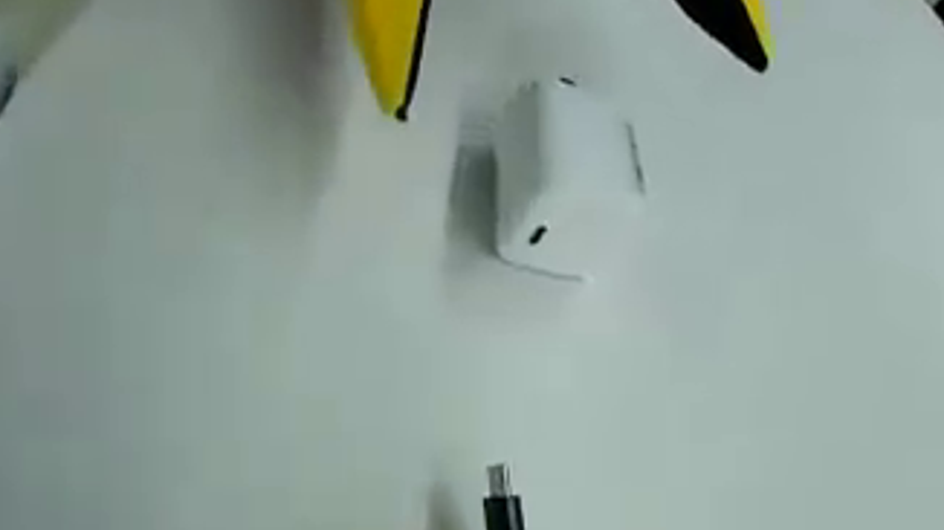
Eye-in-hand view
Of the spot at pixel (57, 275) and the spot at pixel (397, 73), the spot at pixel (57, 275) is lower.
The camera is 5 inches above the work surface.
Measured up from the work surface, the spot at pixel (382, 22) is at 2 inches.
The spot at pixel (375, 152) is 0 inches above the work surface.
